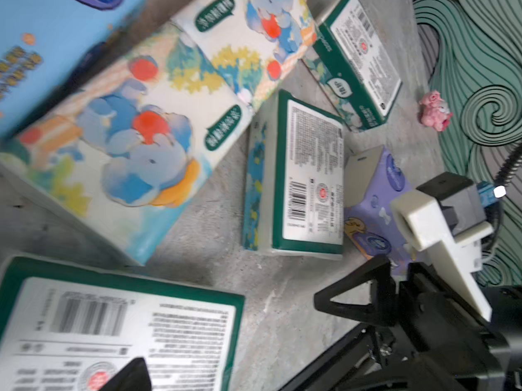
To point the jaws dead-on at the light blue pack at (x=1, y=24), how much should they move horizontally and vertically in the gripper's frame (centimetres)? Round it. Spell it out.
left: fourteen centimetres and up: ten centimetres

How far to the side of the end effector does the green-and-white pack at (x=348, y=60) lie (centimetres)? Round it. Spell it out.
right: eight centimetres

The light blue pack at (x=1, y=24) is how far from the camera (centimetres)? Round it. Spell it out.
fourteen centimetres

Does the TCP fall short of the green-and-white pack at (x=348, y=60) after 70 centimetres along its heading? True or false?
false

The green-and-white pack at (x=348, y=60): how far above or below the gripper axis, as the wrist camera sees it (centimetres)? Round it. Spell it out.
up: eight centimetres

